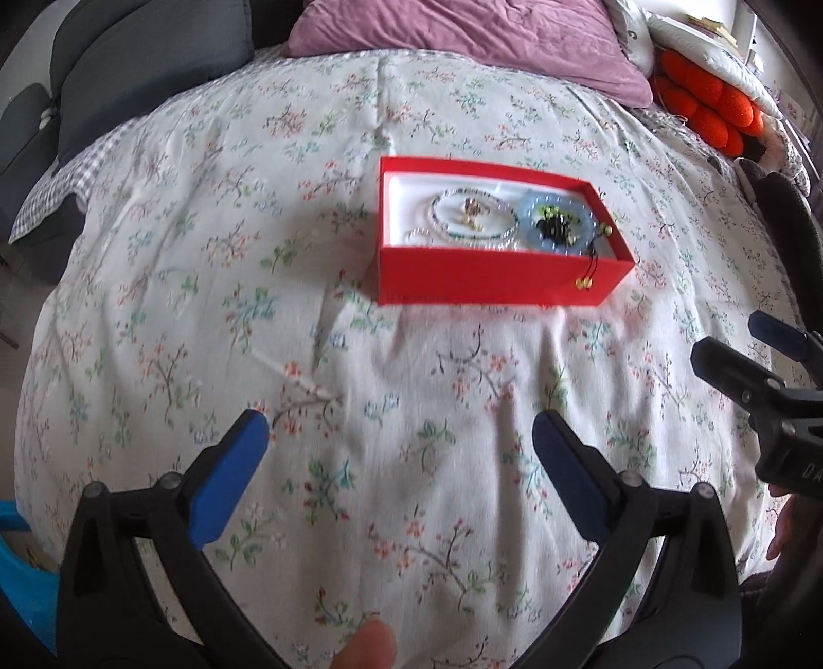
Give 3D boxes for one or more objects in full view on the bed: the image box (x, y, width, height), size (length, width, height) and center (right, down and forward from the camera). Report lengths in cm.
- red box: [378, 157, 257, 149], [18.3, 10.3, 4.6], [7.0, -7.5, 21.2] cm

